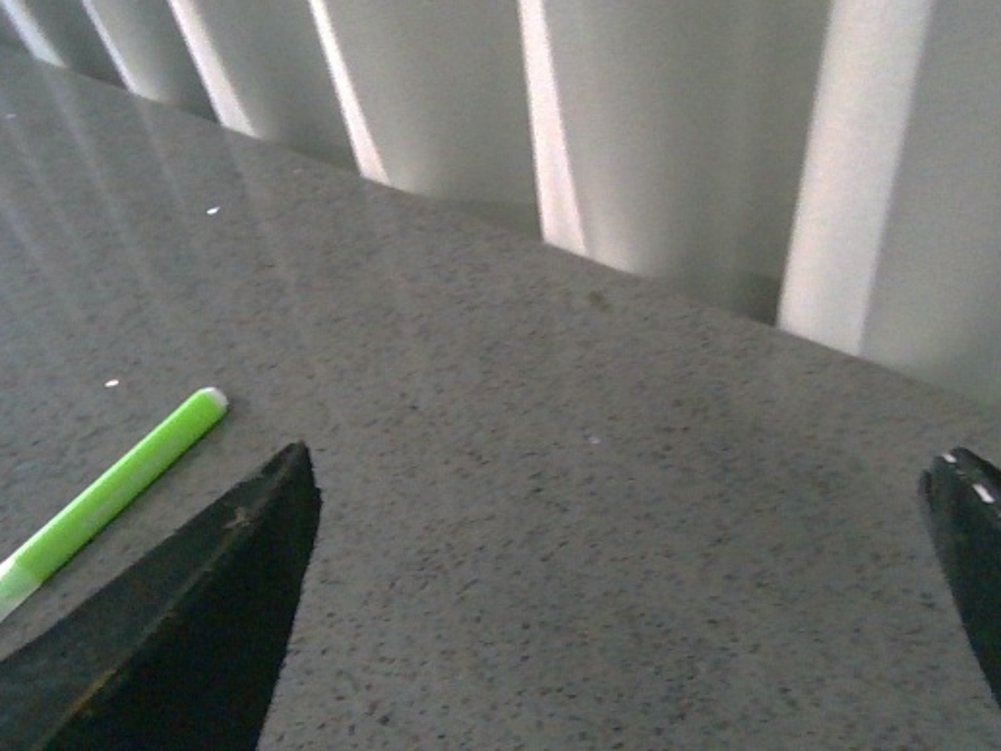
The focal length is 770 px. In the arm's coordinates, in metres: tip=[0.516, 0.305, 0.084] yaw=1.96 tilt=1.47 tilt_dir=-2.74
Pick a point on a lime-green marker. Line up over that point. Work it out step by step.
Lime-green marker: pixel (16, 577)
Spot straight below the gripper: below the image
Error right in the image ≈ -0.227 m
Error up in the image ≈ 0.101 m
Image right, in the arm's axes = (cos(yaw), sin(yaw)) = (cos(1.96), sin(1.96)) = (-0.379, 0.925)
Image up, in the arm's axes = (-sin(yaw), cos(yaw)) = (-0.925, -0.379)
Move = error right · image right + error up · image up = -0.227 · (-0.379, 0.925) + 0.101 · (-0.925, -0.379) = (-0.007, -0.248) m
Target = tip + move = (0.516, 0.305) + (-0.007, -0.248) = (0.509, 0.057) m
Length of the move = √((-0.007)² + (-0.248)²) = 0.248 m
Lined up already (within 0.02 m)? 0.248 ≥ 0.02, so no
